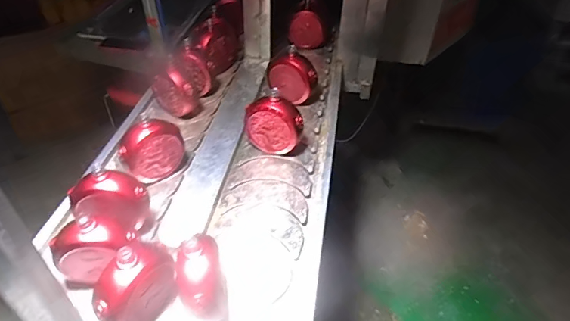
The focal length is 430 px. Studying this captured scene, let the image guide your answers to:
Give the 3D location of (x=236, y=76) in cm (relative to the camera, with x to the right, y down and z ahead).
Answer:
(-14.5, -24.8, 126.3)

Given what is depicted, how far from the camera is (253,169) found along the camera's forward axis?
979 millimetres

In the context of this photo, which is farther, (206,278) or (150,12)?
(150,12)

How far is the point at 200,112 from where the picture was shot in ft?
3.763

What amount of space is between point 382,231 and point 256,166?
90.1 cm

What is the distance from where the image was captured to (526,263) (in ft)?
5.560

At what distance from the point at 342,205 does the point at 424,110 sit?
79.6 centimetres

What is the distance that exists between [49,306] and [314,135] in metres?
0.736

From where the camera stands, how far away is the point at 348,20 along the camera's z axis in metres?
1.250

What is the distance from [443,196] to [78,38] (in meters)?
1.605

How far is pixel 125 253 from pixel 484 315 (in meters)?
1.286

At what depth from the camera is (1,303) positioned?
1.269ft

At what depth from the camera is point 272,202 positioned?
90.3 centimetres

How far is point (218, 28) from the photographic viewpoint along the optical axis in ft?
3.960

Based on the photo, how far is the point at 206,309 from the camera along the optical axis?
612 mm

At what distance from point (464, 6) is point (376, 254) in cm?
96.0

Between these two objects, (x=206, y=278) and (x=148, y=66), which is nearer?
(x=206, y=278)

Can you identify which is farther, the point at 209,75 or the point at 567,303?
the point at 567,303

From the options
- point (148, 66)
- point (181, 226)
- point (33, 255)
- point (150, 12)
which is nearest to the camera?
point (33, 255)

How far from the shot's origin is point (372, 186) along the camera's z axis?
1844mm

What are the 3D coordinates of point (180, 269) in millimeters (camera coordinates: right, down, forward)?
(-155, 162, 629)

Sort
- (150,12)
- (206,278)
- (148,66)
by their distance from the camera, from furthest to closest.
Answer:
(148,66) > (150,12) > (206,278)

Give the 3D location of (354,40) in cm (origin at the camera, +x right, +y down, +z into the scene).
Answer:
(21.1, -36.2, 129.0)
